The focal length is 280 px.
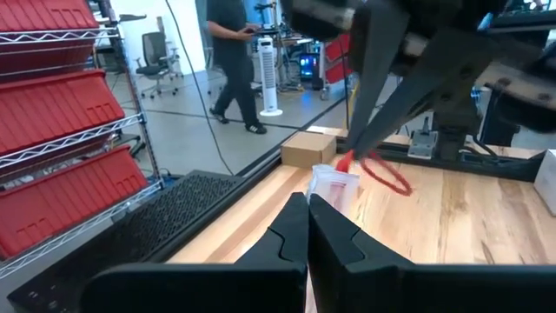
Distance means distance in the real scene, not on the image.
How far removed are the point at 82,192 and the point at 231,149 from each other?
169.1cm

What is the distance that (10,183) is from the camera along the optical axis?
0.973 m

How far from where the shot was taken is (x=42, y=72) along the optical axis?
1.011 metres

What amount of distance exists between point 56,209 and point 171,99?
4.241 meters

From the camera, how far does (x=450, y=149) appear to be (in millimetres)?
618

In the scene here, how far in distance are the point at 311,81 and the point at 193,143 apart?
2.512 m

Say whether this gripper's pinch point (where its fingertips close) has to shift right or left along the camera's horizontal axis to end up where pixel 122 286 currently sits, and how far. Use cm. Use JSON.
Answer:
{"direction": "left", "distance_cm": 3.0}

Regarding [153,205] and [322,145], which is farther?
[153,205]

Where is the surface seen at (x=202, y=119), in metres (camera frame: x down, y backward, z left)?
(-0.526, -3.740, 1.029)

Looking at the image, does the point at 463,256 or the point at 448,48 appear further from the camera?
the point at 463,256

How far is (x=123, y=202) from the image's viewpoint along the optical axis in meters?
1.219

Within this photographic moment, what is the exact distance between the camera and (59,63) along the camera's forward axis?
3.347ft

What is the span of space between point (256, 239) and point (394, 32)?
0.387 meters

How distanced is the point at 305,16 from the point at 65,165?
1.263 m

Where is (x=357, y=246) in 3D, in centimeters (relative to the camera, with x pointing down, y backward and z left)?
(2.0, -6.5, -1.8)

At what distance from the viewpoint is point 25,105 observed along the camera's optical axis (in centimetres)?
91.3

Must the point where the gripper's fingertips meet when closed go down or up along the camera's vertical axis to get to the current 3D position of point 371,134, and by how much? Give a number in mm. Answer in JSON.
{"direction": "up", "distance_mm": 32}

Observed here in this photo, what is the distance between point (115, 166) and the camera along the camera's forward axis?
1217 mm

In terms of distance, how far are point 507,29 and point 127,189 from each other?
1478 mm

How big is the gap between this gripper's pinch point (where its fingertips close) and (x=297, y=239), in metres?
0.041

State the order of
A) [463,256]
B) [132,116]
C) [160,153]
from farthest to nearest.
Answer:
[160,153] → [132,116] → [463,256]

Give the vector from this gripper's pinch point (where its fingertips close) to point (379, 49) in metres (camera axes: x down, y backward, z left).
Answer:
(-0.079, -0.042, -0.044)

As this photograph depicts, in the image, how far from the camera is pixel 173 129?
3.408 metres

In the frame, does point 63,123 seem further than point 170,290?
Yes

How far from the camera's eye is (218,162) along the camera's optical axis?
2.518 m

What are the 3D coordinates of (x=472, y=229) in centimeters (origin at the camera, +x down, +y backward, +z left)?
(11.3, -44.9, -30.9)

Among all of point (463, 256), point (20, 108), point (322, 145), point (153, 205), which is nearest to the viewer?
point (463, 256)
